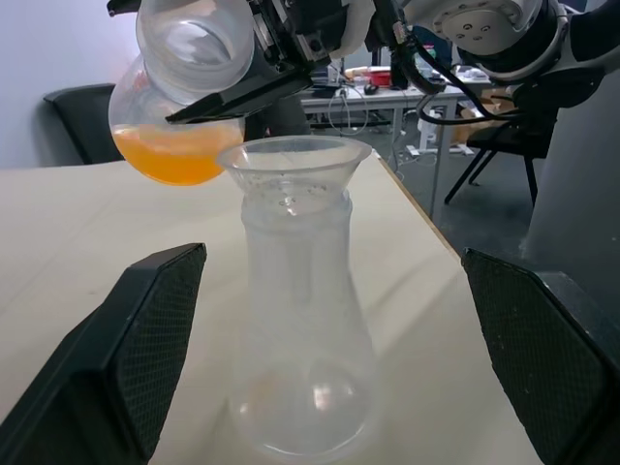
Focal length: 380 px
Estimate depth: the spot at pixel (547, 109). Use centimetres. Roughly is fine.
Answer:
From the viewpoint of this photo, the spot at pixel (547, 109) is 32 centimetres away.
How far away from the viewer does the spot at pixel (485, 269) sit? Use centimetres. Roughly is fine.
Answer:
The spot at pixel (485, 269) is at a depth of 9 centimetres.
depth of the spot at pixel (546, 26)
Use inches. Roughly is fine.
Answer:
The spot at pixel (546, 26) lies at roughly 11 inches from the camera.
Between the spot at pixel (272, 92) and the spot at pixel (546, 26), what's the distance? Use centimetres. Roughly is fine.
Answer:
Straight-line distance, the spot at pixel (272, 92) to the spot at pixel (546, 26): 23 centimetres.
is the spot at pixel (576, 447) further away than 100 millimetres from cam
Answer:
no
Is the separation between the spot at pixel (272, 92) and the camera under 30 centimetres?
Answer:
yes
